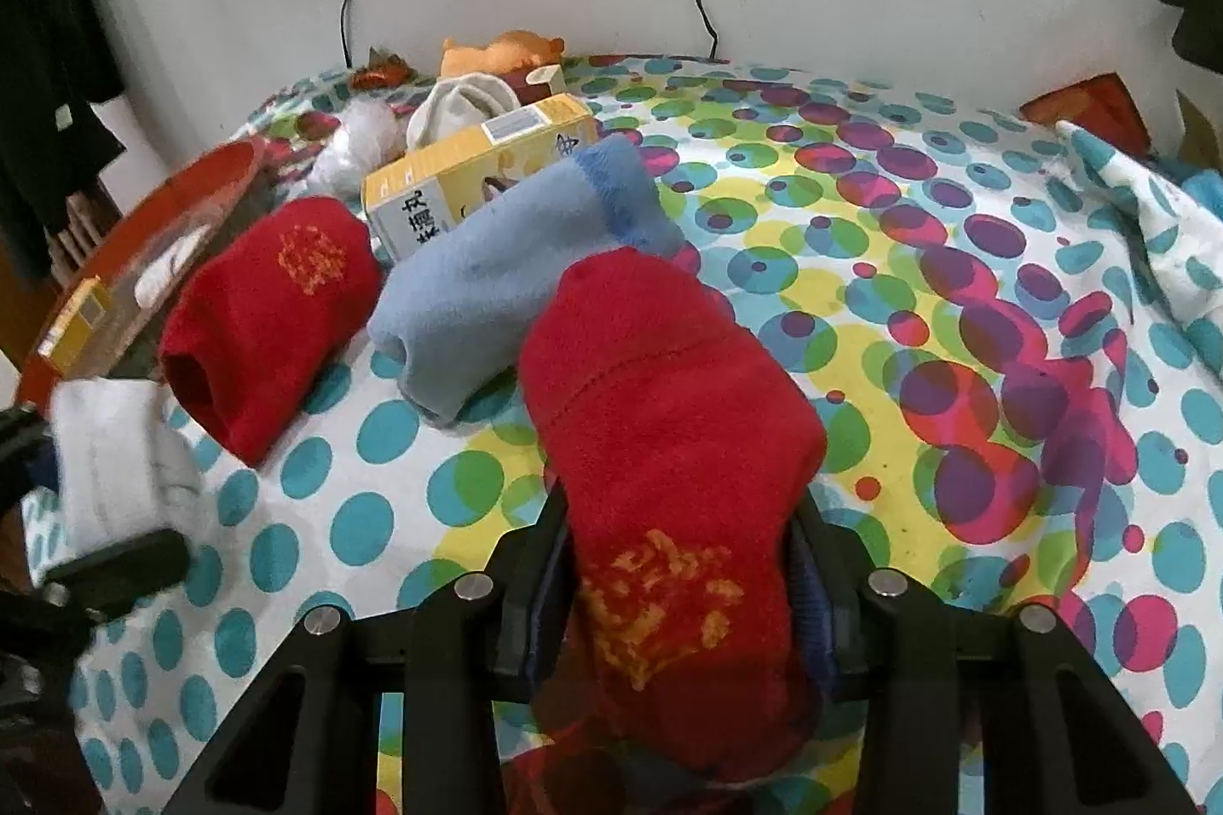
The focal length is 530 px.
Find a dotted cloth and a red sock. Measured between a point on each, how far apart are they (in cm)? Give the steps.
Dotted cloth: pixel (1035, 378), depth ≈ 13.9 cm
Red sock: pixel (685, 448), depth ≈ 9.2 cm
Difference across the image ≈ 11.3 cm
Depth difference = 13.9 - 9.2 = 4.7 cm
Distance = sqrt(difference across the image^2 + depth difference^2) = sqrt(11.3^2 + 4.7^2) = 12.2 cm
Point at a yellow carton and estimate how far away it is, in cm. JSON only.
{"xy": [415, 198], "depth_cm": 15.4}
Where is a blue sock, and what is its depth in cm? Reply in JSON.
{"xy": [458, 309], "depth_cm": 12.7}
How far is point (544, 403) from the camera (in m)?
0.109
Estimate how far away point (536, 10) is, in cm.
31.9
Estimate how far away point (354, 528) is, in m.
0.130
